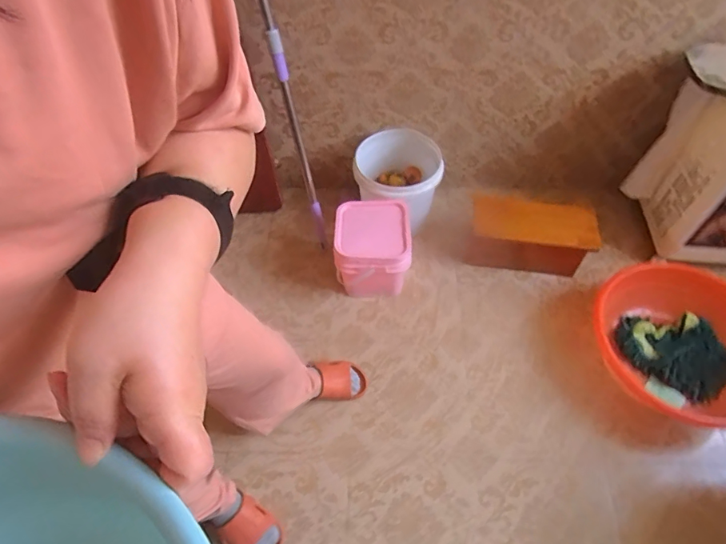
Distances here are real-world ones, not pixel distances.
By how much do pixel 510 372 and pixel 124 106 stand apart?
1.16m

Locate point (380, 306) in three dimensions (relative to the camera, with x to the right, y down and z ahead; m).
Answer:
(0.051, 0.101, 1.341)

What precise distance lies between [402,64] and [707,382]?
45.94 inches

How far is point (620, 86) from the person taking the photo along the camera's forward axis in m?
1.28

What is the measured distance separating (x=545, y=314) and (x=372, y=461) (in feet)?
2.10

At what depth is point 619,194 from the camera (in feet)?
4.86

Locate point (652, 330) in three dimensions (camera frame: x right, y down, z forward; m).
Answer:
(0.788, 0.158, 1.233)

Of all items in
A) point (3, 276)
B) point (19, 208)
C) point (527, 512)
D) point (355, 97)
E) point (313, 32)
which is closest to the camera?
point (19, 208)

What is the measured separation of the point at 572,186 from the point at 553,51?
47.2 cm

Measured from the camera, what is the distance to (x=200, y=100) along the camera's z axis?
29.6cm

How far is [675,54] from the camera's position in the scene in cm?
117.4

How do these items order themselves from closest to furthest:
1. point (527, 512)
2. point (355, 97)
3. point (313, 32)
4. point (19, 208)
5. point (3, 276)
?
1. point (19, 208)
2. point (3, 276)
3. point (527, 512)
4. point (313, 32)
5. point (355, 97)

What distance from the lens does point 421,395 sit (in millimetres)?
1196

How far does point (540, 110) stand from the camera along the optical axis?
1360 mm

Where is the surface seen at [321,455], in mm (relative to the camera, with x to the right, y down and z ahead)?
(-101, 452, 1115)

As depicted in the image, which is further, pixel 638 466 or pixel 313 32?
pixel 313 32

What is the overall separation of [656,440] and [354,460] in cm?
73.3

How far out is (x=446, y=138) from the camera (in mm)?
1425

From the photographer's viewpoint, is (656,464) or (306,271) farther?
(306,271)

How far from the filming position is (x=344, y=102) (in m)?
1.35

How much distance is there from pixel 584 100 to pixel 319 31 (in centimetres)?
79.6

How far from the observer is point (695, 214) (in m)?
1.25

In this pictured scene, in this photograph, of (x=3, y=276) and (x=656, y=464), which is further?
(x=656, y=464)
